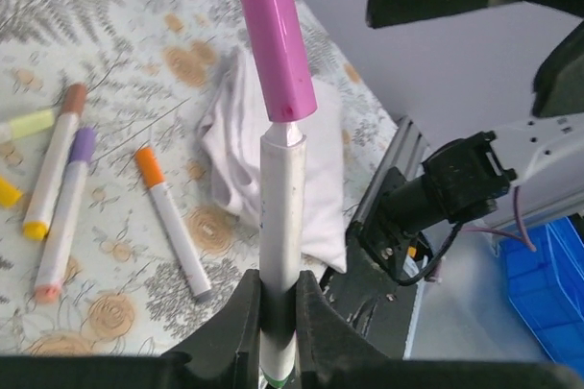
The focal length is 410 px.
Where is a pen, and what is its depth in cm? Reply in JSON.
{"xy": [144, 157], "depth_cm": 30.6}
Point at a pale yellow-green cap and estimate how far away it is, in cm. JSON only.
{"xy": [34, 123], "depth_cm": 25.6}
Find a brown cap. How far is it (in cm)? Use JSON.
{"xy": [76, 92], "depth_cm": 28.6}
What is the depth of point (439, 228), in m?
0.650
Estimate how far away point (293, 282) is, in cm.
12.5
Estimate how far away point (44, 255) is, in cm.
23.0
